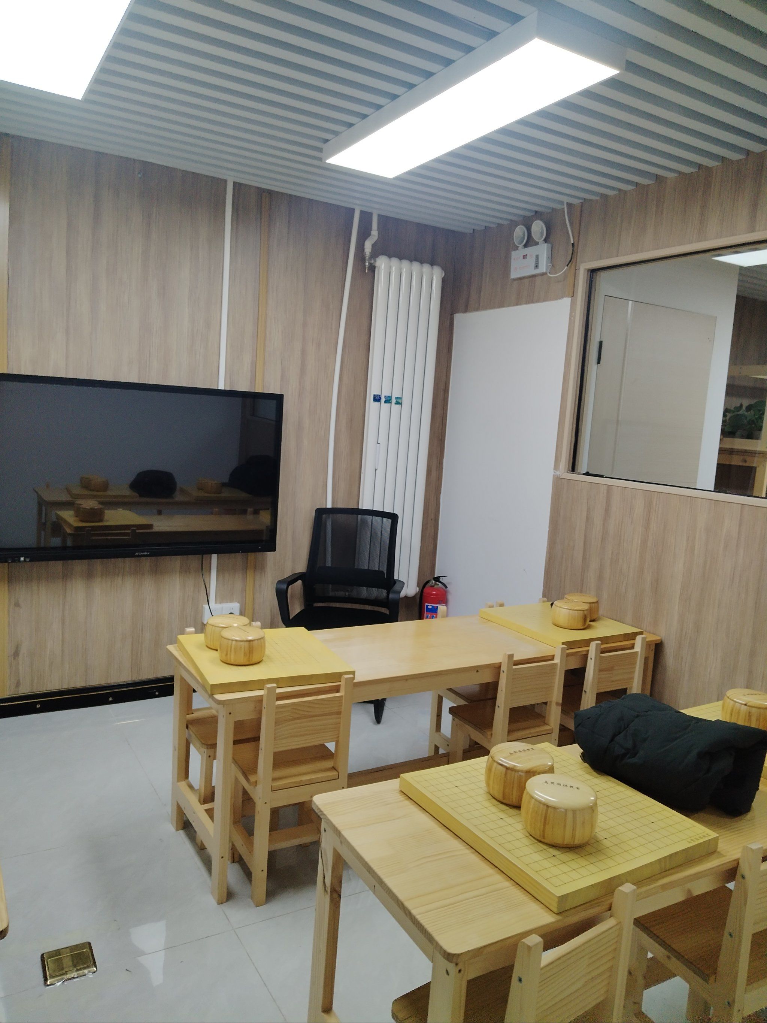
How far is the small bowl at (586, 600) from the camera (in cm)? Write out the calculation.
Edge pixels: (567, 593), (597, 620)
Actual size ≈ 16.6 cm
Apparent size = √((597 − 567)² + (620 − 593)²) = 40 px
Focal length ≈ 770 px
Distance from the camera = focal length × actual size / apparent size = 770 × 16.6 / 40 = 319.6 cm
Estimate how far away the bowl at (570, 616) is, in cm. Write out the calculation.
Edge pixels: (551, 614), (589, 614)
Actual size ≈ 14.7 cm
Apparent size = 589 − 551 = 38 px
Distance from the camera = focal length × actual size / apparent size = 770 × 14.7 / 38 = 297.9 cm
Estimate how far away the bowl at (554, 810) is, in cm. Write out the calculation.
Edge pixels: (520, 810), (597, 810)
Actual size ≈ 14.6 cm
Apparent size = 597 − 520 = 77 px
Distance from the camera = focal length × actual size / apparent size = 770 × 14.6 / 77 = 146.0 cm
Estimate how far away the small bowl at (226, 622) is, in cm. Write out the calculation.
Edge pixels: (206, 646), (244, 616)
Actual size ≈ 15.8 cm
Apparent size = √((244 − 206)² + (646 − 616)²) = 48 px
Distance from the camera = focal length × actual size / apparent size = 770 × 15.8 / 48 = 253.5 cm
